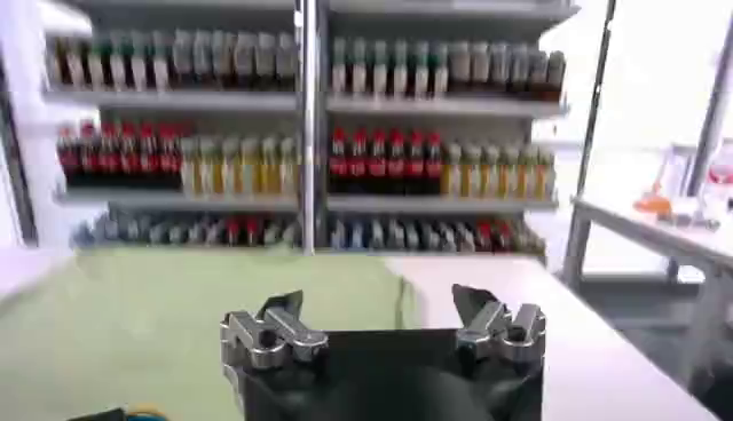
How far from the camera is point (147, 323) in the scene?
470 millimetres

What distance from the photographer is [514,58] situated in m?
1.349

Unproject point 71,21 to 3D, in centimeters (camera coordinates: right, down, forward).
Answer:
(-134.7, -88.5, 168.8)

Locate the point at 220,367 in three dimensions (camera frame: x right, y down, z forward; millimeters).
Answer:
(-159, 158, 397)

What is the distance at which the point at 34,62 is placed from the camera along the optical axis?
1826mm

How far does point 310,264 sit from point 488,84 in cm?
106.6

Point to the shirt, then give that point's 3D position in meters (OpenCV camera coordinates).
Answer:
(173,310), at (-0.263, 0.123, 0.502)

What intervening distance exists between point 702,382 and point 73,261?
1.326m

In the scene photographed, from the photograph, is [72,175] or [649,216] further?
[72,175]

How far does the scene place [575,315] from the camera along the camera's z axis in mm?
526

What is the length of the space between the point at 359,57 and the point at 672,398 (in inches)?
50.09

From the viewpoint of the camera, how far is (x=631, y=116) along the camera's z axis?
78.48 inches

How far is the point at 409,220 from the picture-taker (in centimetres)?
165.1

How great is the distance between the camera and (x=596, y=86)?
1260mm

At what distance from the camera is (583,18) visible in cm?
175.1

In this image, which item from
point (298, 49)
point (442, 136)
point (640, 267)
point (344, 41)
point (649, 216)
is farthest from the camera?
point (640, 267)

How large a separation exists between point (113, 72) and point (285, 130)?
2.076 feet

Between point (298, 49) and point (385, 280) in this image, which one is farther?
point (298, 49)
